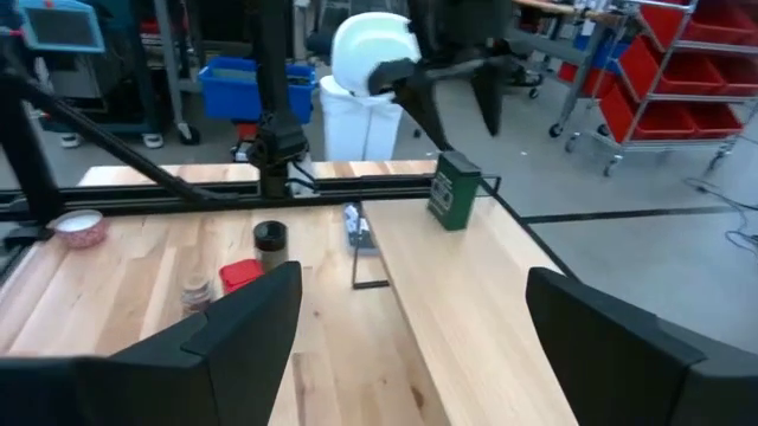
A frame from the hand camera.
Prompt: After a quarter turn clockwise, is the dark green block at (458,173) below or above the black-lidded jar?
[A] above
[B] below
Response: B

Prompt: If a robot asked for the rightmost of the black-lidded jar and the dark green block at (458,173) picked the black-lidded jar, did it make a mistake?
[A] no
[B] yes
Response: B

